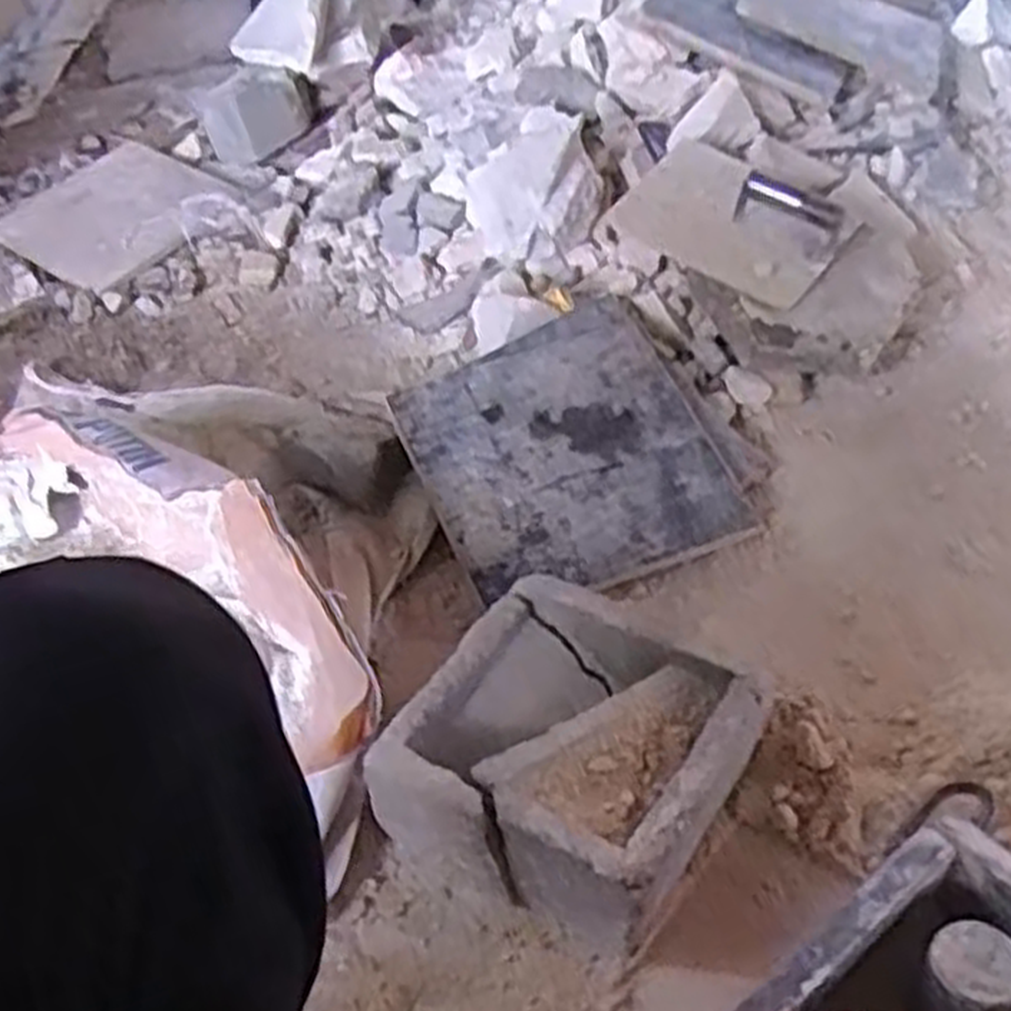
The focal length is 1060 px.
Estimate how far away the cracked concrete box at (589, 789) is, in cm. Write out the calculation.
Endpoints: (392, 718), (686, 874)
Physical span ≈ 23.0 cm
Span in the image = √((686 − 392)² + (874 − 718)²) = 333 px
Distance = focal length × physical span / span in the image = 1060 × 23.0 / 333 = 73.2 cm
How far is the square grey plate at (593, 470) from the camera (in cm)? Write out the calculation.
Endpoints: (446, 534), (703, 413)
Physical span ≈ 25.6 cm
Span in the image = √((703 − 446)² + (534 − 413)²) = 284 px
Distance = focal length × physical span / span in the image = 1060 × 25.6 / 284 = 95.5 cm
